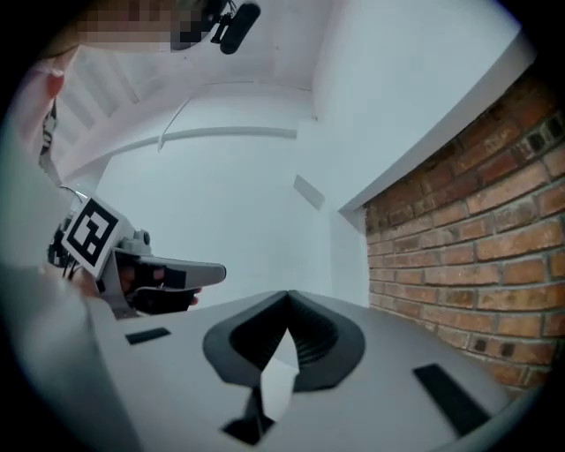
The z-distance from the camera to the point at x=231, y=244 is 72.1 cm.
From the point at x=276, y=179 to the point at x=350, y=191 it is 48.6 cm.
From the lens, the point at x=276, y=179 is about 85.8 cm away.
The distance between the lens and the point at x=380, y=210 is 54.1 cm.
The camera sees the point at x=295, y=207 at a depth of 81.8 cm.
